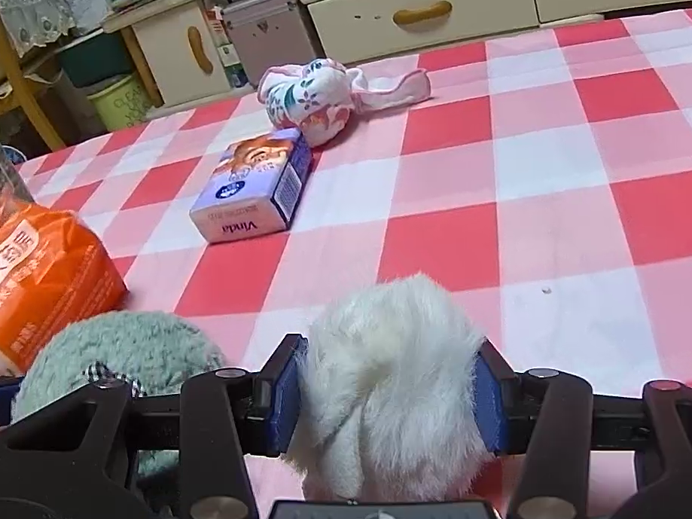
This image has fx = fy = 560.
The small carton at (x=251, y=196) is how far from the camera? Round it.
0.27 meters.

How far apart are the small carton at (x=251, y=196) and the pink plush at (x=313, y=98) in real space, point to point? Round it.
0.08 meters.

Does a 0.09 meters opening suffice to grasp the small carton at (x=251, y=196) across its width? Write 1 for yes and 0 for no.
1

